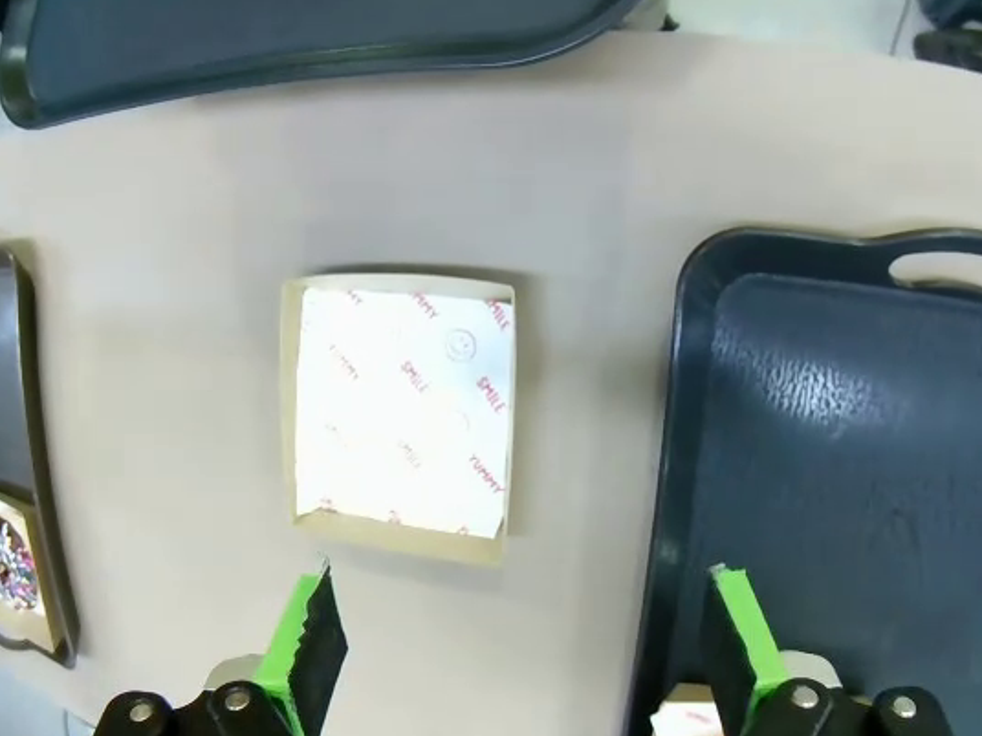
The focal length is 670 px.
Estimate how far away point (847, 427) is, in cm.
30.1
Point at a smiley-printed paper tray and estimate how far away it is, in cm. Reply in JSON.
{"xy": [398, 361], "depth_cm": 36.4}
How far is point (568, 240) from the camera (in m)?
0.33
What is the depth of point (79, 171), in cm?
40.8
